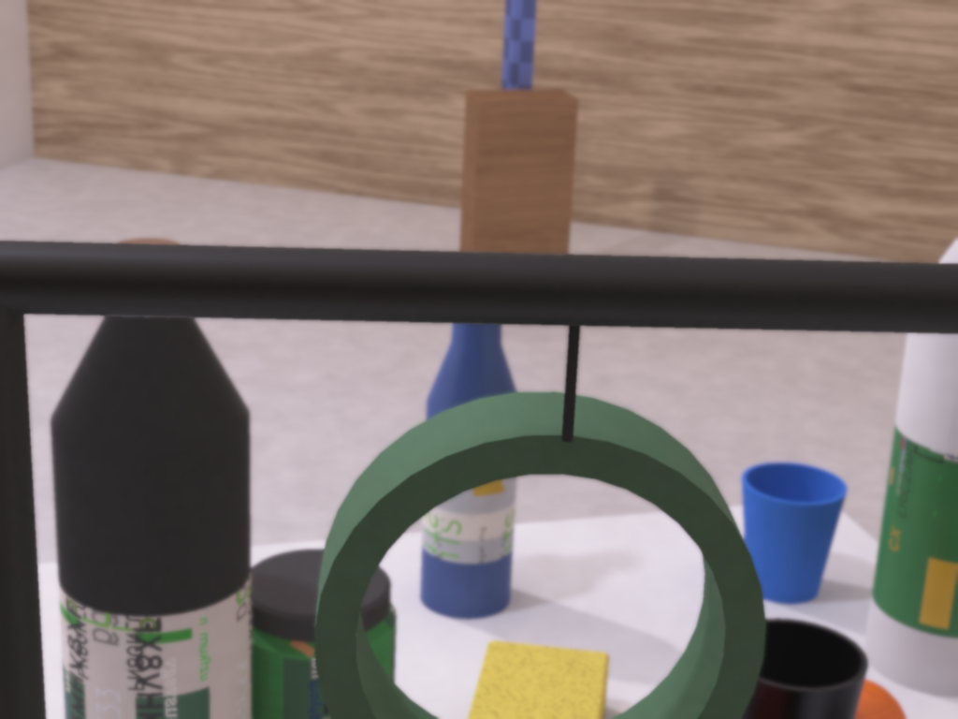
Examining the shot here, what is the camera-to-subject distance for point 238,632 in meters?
0.74

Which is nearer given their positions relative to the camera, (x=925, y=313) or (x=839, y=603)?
(x=925, y=313)

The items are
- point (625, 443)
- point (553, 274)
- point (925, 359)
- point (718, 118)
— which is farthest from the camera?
point (718, 118)

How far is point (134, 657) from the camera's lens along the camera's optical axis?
2.352ft

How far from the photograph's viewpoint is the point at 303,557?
835 mm

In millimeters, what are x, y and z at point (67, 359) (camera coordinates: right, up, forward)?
(-833, 1, 3275)

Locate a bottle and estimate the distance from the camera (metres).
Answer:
[153, 526], 0.696 metres

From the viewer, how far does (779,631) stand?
826mm

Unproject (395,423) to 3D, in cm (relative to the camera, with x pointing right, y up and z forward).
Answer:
(-15.6, -12.0, 302.1)

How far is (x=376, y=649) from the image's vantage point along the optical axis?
0.80 m

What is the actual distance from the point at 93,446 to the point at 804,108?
12.156ft

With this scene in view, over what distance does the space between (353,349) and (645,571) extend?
2.33m

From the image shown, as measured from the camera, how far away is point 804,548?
105.6cm

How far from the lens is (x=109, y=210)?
4.39m

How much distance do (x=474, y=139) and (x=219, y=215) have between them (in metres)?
1.11

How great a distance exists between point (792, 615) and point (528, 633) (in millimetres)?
179

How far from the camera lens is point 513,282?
299 millimetres

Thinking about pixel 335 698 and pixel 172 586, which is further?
pixel 172 586
